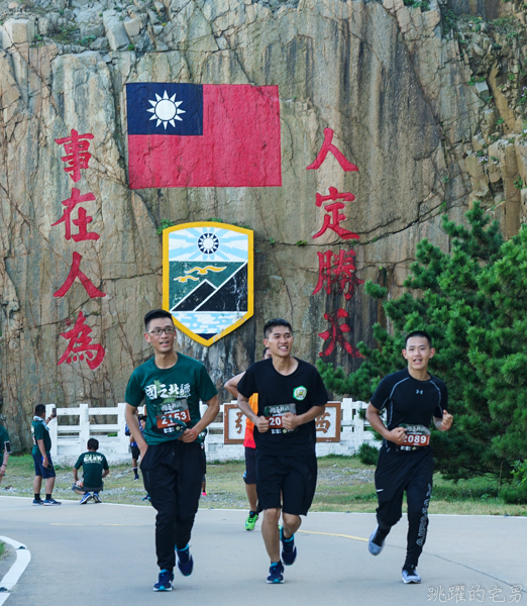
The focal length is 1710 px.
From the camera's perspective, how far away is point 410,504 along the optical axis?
400 inches

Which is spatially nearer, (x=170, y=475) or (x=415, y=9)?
(x=170, y=475)

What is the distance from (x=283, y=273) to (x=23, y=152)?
681cm

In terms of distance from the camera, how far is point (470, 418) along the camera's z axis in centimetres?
2044

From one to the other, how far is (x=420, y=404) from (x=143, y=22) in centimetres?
3278

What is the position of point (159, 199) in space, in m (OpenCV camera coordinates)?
(-2.47, -2.45, 40.56)

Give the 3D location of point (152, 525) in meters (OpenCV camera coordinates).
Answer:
(-1.08, 2.18, 16.80)

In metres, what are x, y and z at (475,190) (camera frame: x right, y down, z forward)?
(5.08, -2.70, 41.12)

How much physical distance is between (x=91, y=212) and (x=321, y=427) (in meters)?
11.3

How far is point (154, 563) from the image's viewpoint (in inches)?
456

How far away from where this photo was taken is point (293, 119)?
134 ft

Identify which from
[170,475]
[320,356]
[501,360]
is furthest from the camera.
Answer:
[320,356]

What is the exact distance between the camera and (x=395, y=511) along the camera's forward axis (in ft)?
34.2

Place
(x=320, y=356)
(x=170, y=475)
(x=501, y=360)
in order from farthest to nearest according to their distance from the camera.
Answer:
(x=320, y=356) > (x=501, y=360) > (x=170, y=475)

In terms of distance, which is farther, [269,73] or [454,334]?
[269,73]

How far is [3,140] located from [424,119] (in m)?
10.1

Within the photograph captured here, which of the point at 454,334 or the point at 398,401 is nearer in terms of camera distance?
the point at 398,401

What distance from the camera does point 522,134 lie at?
133 ft

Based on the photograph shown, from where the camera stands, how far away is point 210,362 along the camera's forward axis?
3947 centimetres

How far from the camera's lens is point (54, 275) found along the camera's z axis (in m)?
40.3

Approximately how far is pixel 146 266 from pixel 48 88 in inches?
193

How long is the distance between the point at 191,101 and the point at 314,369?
30435mm

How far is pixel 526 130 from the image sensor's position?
133 feet
